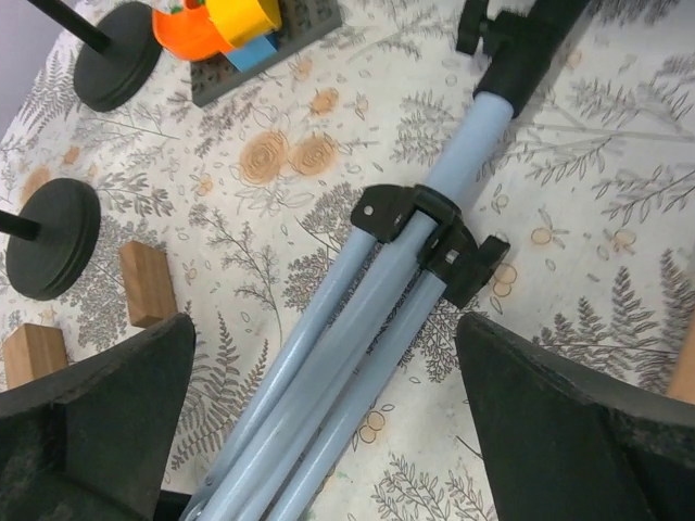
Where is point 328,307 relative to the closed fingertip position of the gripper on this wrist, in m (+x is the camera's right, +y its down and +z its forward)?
(-0.002, 0.002, 0.074)

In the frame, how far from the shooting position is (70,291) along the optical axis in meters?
0.37

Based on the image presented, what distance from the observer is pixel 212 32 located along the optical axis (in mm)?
312

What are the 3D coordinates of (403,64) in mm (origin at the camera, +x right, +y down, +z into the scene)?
(34, -120, 290)

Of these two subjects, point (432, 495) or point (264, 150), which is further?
point (264, 150)

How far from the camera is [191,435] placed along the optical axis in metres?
0.28

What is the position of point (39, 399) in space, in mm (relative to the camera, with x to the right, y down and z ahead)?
(-52, 24, 77)

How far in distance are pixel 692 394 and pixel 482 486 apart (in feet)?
0.29

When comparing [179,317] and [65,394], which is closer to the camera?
[65,394]

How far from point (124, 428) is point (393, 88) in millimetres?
249

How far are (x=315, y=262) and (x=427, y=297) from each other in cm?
8.0

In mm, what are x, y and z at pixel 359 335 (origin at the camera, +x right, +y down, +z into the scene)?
(5, 33, 207)

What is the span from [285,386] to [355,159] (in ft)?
0.47

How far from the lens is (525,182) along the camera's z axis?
23.6cm

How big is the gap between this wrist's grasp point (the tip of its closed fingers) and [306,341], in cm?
7.4

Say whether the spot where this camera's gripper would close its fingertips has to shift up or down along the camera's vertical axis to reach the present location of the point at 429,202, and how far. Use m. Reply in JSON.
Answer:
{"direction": "up", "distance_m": 0.045}

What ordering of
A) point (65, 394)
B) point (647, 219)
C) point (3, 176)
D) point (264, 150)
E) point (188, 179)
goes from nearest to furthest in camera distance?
1. point (65, 394)
2. point (647, 219)
3. point (264, 150)
4. point (188, 179)
5. point (3, 176)

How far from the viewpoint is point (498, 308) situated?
0.736 feet

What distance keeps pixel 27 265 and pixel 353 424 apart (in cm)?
32.2

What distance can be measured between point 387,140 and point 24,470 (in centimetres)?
24.7

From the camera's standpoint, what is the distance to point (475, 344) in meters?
0.13

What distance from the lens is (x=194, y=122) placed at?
363 mm

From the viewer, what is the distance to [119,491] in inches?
3.72

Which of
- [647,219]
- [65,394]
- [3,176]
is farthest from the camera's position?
[3,176]

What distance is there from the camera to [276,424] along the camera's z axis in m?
0.20

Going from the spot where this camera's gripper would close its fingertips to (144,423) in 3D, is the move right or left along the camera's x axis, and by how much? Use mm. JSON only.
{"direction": "left", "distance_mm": 40}

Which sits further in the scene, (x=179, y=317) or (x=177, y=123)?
(x=177, y=123)
